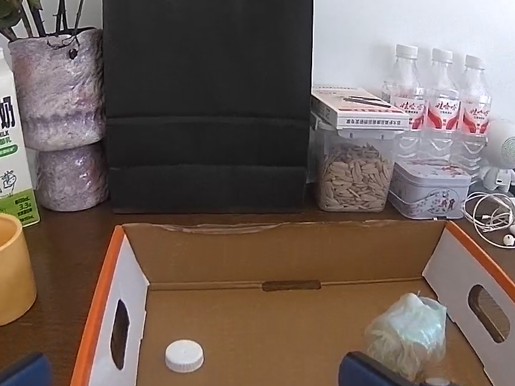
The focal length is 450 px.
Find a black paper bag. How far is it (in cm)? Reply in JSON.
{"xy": [208, 82], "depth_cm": 52.4}
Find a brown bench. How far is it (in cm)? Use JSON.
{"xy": [53, 325], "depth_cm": 39.7}
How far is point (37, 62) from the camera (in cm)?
49.4
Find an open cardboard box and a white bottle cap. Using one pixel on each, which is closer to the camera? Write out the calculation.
Open cardboard box: at (502, 307), depth ~ 31.1 cm
White bottle cap: at (184, 355), depth ~ 34.7 cm
Depths: 31.1 < 34.7
Closer: open cardboard box
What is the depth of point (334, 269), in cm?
43.3
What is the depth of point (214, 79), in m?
0.521
